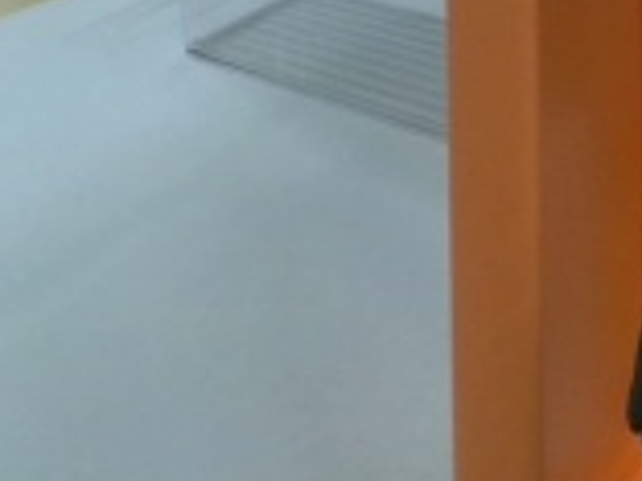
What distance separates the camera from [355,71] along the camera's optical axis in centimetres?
34.9

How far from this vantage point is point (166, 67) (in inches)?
14.93

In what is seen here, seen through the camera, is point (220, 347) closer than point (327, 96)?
Yes

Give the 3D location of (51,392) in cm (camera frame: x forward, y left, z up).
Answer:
(22.8, 7.1, -4.0)

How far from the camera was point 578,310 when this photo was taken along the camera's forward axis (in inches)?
5.59

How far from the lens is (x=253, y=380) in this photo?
23.7cm

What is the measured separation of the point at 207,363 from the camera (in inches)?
9.49

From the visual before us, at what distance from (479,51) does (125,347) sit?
156mm

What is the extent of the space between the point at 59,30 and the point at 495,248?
33.9cm

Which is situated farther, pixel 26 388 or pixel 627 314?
pixel 26 388

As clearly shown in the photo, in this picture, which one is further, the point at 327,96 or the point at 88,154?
the point at 327,96

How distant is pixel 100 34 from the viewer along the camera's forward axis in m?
0.406

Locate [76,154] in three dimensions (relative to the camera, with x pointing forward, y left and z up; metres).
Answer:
(0.321, 0.091, 0.032)

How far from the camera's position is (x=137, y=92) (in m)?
0.361

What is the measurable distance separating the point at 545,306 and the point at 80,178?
22.3 centimetres

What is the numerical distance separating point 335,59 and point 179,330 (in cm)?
14.6

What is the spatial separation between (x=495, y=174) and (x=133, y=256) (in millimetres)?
177

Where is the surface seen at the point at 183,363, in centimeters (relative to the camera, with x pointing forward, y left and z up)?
(24.0, 3.8, -3.3)

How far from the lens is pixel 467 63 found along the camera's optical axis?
118mm

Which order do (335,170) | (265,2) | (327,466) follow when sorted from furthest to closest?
(265,2), (335,170), (327,466)

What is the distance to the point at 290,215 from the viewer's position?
29.7 cm

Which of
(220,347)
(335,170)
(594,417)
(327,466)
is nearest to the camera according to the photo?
(594,417)
